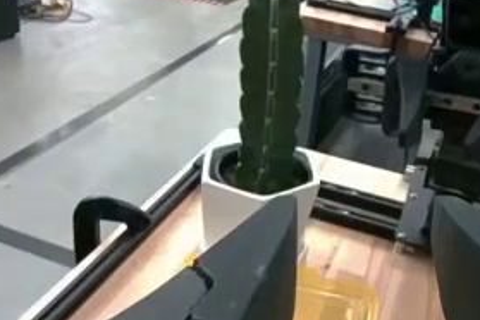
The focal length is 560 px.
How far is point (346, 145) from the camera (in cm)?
257.3
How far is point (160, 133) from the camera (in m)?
2.672
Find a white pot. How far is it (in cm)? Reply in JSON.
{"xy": [229, 205], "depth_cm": 59.8}
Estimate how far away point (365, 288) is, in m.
0.683
